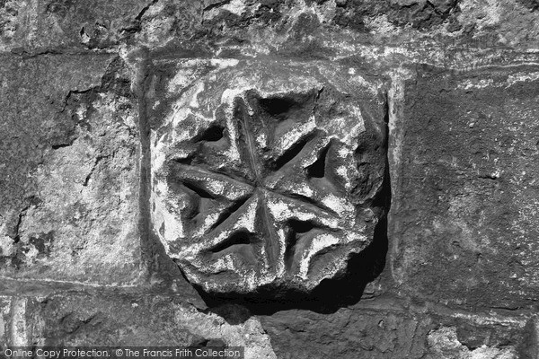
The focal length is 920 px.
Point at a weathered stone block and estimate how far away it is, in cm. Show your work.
Position in the image: (267, 170)
Edge pixels: (163, 242), (380, 91)
Size in pixels = sqrt((380 - 163)^2 + (242 - 91)^2) = 264 px
Real size: about 32.9 cm
Depth = focal length * real size / size in pixels = 920 * 32.9 / 264 = 114.7 cm
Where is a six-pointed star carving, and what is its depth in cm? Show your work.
Position in the image: (263, 189)
Edge pixels: (251, 277), (276, 94)
Size in pixels = sqrt((276 - 251)^2 + (277 - 94)^2) = 185 px
Real size: about 23.0 cm
Depth = focal length * real size / size in pixels = 920 * 23.0 / 185 = 114.4 cm
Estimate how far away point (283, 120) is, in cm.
115.5
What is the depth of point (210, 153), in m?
1.156
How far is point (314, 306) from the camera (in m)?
1.216
